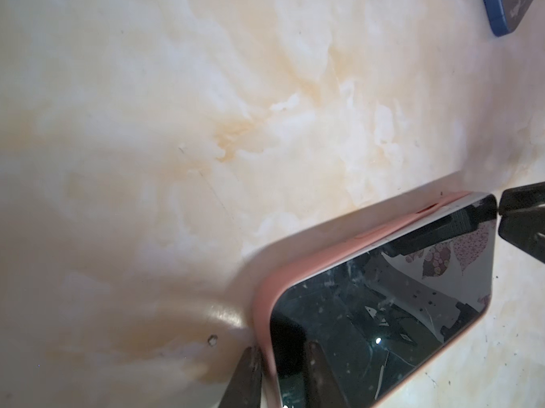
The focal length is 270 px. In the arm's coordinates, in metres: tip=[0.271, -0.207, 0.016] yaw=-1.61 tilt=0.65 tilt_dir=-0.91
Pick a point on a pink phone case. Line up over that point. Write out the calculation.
Pink phone case: at (262, 314)
Spot straight below the gripper: (278, 364)
Gap right in the image ≈ -0.005 m
Gap up in the image ≈ 0.018 m
Image right, in the arm's axes = (cos(yaw), sin(yaw)) = (cos(-1.61), sin(-1.61)) = (-0.039, -0.999)
Image up, in the arm's axes = (-sin(yaw), cos(yaw)) = (0.999, -0.039)
Move = gap right · image right + gap up · image up = -0.005 · (-0.039, -0.999) + 0.018 · (0.999, -0.039) = (0.018, 0.004) m
New position = tip + move = (0.271, -0.207) + (0.018, 0.004) = (0.289, -0.203) m
Distance to move = √(0.018² + 0.004²) = 0.018 m
Lined up before moving (within 0.02 m)? 0.018 < 0.02, so yes
